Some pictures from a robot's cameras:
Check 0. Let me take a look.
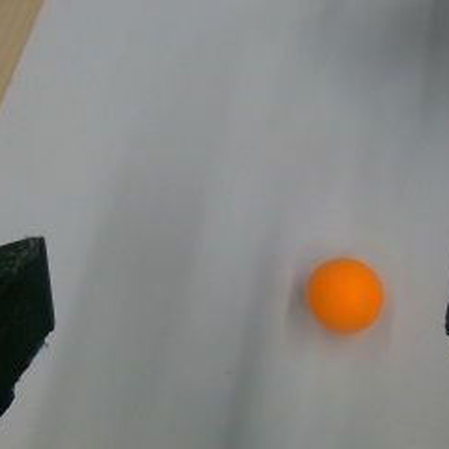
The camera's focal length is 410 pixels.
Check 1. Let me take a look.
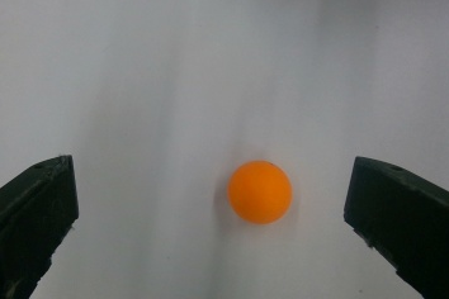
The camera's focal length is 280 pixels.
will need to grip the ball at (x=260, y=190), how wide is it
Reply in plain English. Edge to edge, the ball at (x=260, y=190) spans 4 cm.
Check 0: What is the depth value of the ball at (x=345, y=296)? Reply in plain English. From where the picture was taken, the ball at (x=345, y=296) is about 21 cm away.
